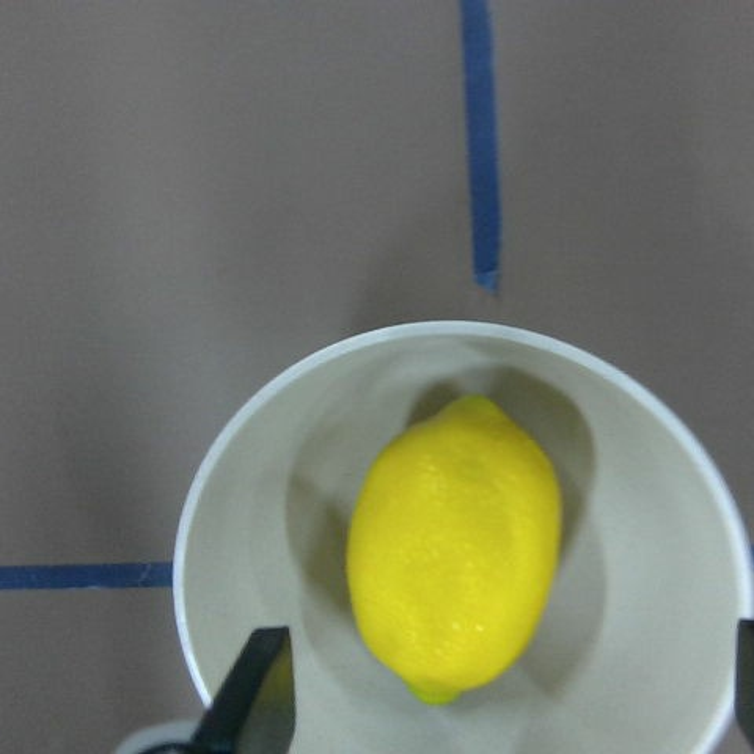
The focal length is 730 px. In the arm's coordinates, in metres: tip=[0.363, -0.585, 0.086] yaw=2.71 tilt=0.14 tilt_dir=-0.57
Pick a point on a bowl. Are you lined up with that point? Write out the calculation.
Bowl: pixel (625, 668)
Going straight down, the gripper lands at: (519, 576)
Gap right in the picture ≈ 0.030 m
Gap up in the picture ≈ -0.039 m
Picture right, in the arm's axes = (cos(yaw), sin(yaw)) = (cos(2.71), sin(2.71)) = (-0.908, 0.418)
Picture up, in the arm's axes = (-sin(yaw), cos(yaw)) = (-0.418, -0.908)
Move = gap right · picture right + gap up · picture up = 0.030 · (-0.908, 0.418) + (-0.039) · (-0.418, -0.908) = (-0.011, 0.048) m
Target = tip + move = (0.363, -0.585) + (-0.011, 0.048) = (0.352, -0.537) m
Length of the move = √((-0.011)² + 0.048²) = 0.049 m
Lined up (within 0.02 m)? 0.049 ≥ 0.02, so no
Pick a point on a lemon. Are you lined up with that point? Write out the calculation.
Lemon: pixel (454, 538)
Going straight down, the gripper lands at: (519, 576)
Gap right in the picture ≈ -0.018 m
Gap up in the picture ≈ 0.012 m
Picture right, in the arm's axes = (cos(yaw), sin(yaw)) = (cos(2.71), sin(2.71)) = (-0.908, 0.418)
Picture up, in the arm's axes = (-sin(yaw), cos(yaw)) = (-0.418, -0.908)
Move = gap right · picture right + gap up · picture up = -0.018 · (-0.908, 0.418) + 0.012 · (-0.418, -0.908) = (0.011, -0.018) m
Target = tip + move = (0.363, -0.585) + (0.011, -0.018) = (0.374, -0.603) m
Length of the move = √(0.011² + (-0.018)²) = 0.021 m
Lined up (within 0.02 m)? 0.021 ≥ 0.02, so no
